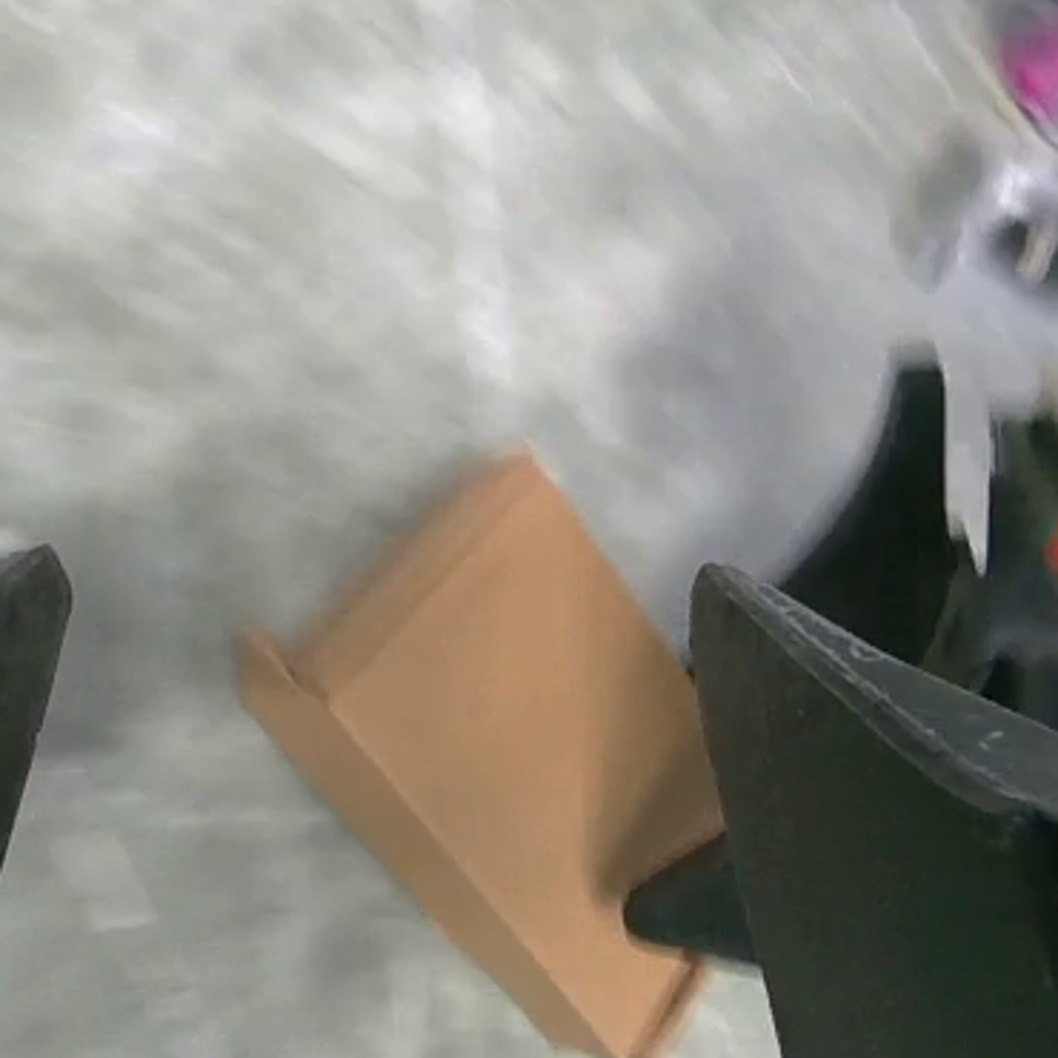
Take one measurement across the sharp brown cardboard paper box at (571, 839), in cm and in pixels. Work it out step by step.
True span ~ 13.4 cm
Opposite edges: (380, 564), (687, 1005)
Apparent span = sqrt((687 - 380)**2 + (1005 - 564)**2) = 537 px
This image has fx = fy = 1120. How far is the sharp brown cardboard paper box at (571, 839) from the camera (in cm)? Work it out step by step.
Distance = focal length * true span / apparent span = 1120 * 13.4 / 537 = 27.9 cm
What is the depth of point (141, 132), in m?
0.267
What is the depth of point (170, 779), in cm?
24.5
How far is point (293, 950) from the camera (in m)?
0.253
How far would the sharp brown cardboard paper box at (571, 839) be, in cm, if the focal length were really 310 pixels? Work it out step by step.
Distance = focal length * true span / apparent span = 310 * 13.4 / 537 = 7.7 cm
